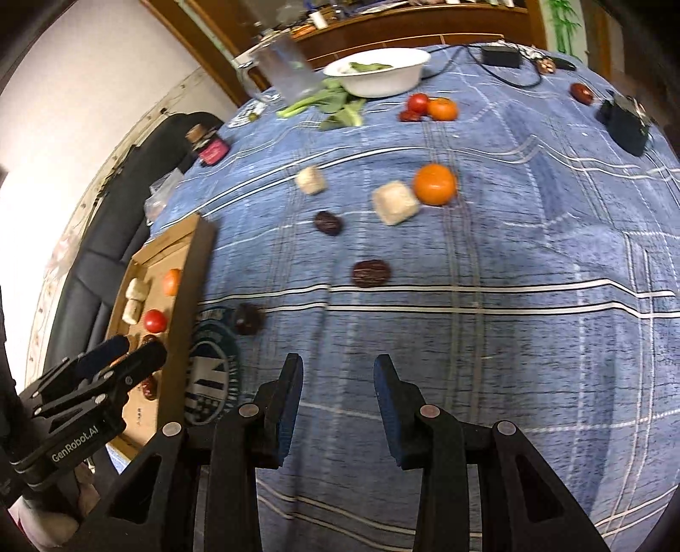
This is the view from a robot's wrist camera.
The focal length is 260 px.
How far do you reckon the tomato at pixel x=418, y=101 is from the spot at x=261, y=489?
Roughly 15.8 inches
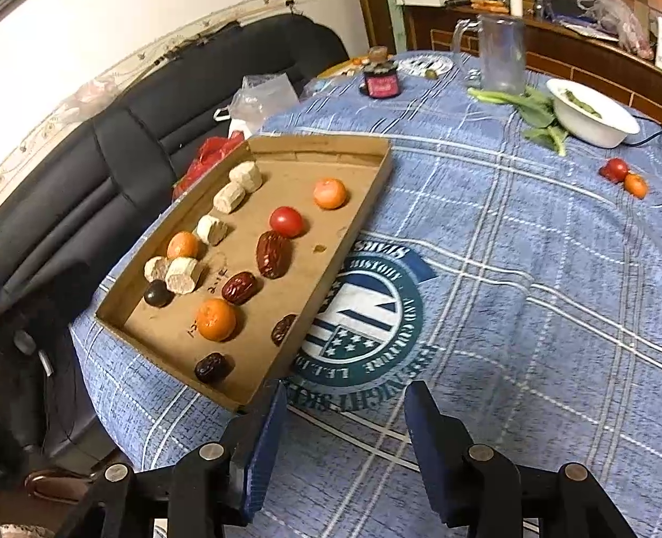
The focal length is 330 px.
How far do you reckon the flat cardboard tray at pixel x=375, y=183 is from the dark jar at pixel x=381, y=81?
Roughly 11.2 inches
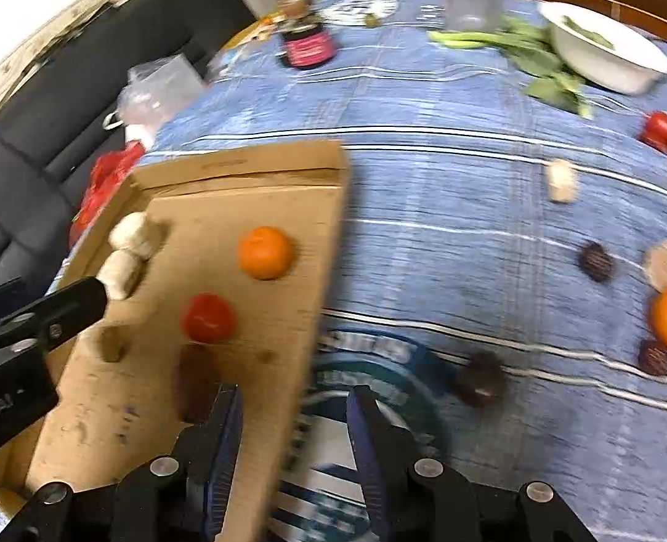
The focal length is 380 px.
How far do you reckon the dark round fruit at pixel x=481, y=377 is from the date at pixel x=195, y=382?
Roughly 5.6 inches
